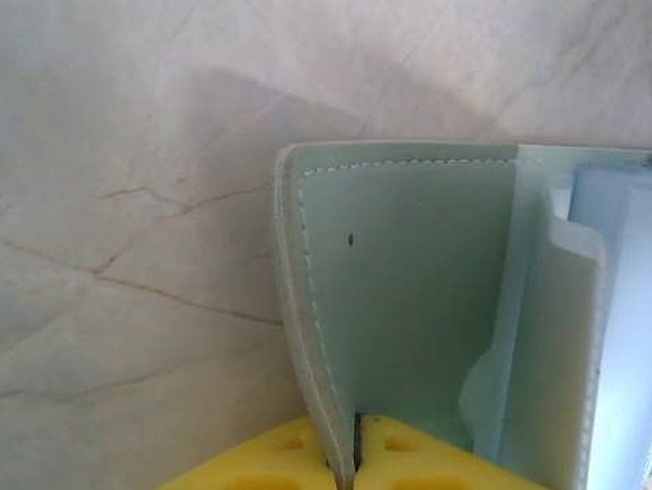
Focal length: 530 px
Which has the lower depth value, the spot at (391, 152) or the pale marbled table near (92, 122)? pale marbled table near (92, 122)
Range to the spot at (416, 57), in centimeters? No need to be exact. 9
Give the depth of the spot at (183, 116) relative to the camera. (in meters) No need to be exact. 0.07
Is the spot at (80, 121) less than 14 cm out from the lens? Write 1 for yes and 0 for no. 1
